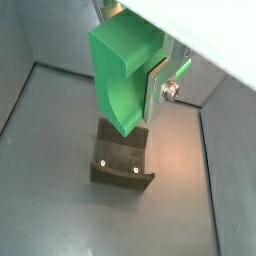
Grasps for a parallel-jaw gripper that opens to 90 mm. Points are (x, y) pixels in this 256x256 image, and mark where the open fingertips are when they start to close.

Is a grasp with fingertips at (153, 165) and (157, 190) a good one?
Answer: No

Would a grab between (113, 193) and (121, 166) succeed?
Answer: Yes

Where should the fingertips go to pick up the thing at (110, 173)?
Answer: [[119, 167], [120, 193]]

